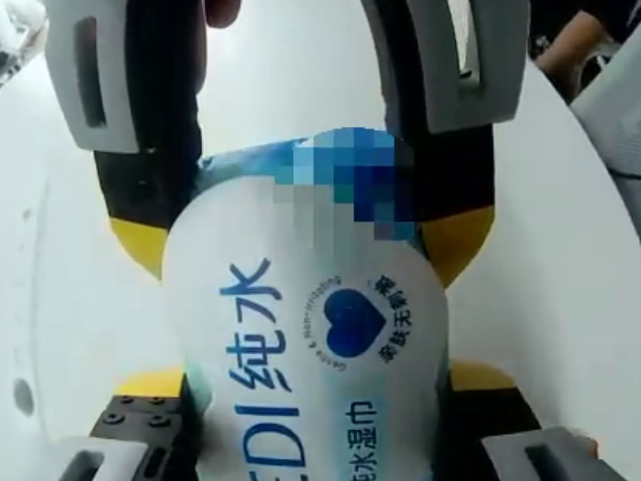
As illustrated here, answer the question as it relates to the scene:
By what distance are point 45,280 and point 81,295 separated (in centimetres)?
6.4

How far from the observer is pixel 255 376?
0.073m

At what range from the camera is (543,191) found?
0.709 ft

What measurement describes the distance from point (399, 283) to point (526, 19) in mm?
63

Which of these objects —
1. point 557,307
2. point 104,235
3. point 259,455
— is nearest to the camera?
point 259,455

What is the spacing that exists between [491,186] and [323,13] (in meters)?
0.354

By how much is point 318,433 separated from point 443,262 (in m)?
0.054

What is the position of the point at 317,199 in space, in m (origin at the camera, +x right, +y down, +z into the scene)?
(-0.001, -0.010, 0.077)

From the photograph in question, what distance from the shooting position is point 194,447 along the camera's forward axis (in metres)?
0.072

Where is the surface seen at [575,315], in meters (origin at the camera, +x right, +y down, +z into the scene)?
(0.186, 0.057, 0.182)

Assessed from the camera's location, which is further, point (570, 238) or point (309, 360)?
point (570, 238)

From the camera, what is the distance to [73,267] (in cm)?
24.0

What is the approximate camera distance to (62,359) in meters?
0.210

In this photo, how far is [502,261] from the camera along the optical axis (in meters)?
0.203

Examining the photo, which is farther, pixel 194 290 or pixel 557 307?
pixel 557 307

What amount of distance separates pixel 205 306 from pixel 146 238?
0.027 metres

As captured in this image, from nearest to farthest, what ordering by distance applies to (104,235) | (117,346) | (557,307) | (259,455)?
(259,455)
(557,307)
(117,346)
(104,235)

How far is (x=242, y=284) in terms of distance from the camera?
7.5 centimetres

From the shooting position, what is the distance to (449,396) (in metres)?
0.080

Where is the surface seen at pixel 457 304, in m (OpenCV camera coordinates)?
(0.089, 0.042, 0.198)

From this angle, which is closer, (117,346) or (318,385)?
(318,385)

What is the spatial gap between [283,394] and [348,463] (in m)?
0.025

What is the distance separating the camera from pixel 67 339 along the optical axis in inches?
8.53
